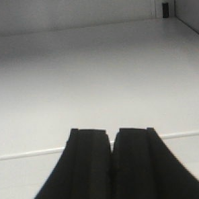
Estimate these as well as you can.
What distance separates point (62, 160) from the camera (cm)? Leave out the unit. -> 9.9
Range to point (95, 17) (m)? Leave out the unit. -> 0.539
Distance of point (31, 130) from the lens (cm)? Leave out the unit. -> 24.6
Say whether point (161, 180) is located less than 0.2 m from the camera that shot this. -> yes
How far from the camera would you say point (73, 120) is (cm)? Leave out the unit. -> 25.6
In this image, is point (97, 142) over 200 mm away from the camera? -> no
